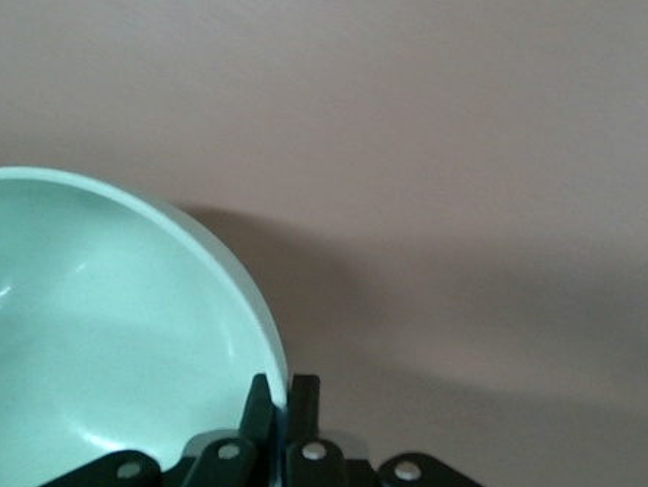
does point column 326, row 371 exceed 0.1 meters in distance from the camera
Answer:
Yes.
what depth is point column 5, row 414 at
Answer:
0.193 meters.
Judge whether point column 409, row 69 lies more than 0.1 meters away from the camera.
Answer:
Yes.
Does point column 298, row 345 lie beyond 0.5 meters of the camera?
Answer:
No.
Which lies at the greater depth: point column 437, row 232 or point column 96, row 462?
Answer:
Point column 437, row 232.
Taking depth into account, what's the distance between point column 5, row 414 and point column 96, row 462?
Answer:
0.100 meters.
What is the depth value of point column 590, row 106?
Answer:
0.190 meters.
